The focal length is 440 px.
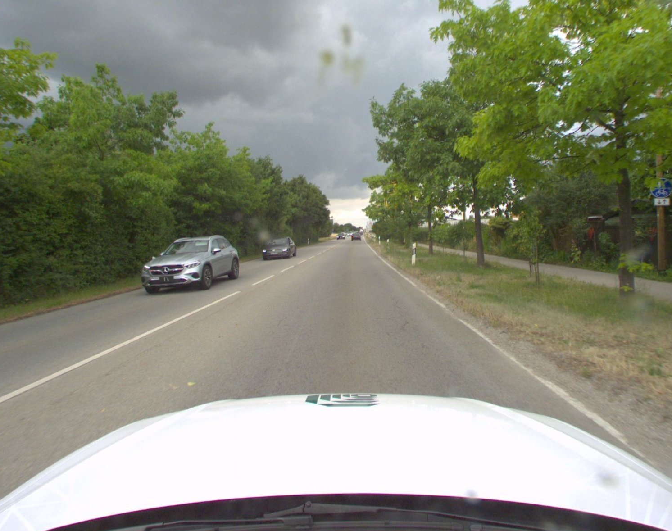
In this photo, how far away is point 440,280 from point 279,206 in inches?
1291

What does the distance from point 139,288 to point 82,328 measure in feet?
22.4

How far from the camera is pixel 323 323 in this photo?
735 centimetres

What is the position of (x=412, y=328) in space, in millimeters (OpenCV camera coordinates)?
(1191, 946, 6923)

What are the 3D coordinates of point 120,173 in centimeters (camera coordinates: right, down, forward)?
(-810, -344, 1613)

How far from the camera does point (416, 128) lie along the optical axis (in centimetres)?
1402

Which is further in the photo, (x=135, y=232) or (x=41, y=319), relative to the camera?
(x=135, y=232)

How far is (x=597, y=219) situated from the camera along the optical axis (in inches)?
700

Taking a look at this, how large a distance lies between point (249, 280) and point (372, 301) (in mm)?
6082

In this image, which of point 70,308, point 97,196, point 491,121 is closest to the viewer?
point 491,121

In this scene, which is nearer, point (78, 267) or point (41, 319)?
point (41, 319)

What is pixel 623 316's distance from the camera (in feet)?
22.1

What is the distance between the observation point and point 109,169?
50.1 ft

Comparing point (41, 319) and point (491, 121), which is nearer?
point (491, 121)

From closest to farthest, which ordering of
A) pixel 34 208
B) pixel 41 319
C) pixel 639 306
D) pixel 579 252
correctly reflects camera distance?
pixel 639 306 < pixel 41 319 < pixel 34 208 < pixel 579 252

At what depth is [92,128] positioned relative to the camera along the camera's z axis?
14984 millimetres

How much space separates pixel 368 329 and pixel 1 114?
30.6 feet

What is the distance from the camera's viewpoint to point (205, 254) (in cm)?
1364

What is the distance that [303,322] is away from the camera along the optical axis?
7412mm

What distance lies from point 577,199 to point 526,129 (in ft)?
43.3

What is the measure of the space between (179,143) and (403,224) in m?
20.5

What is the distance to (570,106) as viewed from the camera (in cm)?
534

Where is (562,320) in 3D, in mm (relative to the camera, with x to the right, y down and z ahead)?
(3386, 798, 6640)
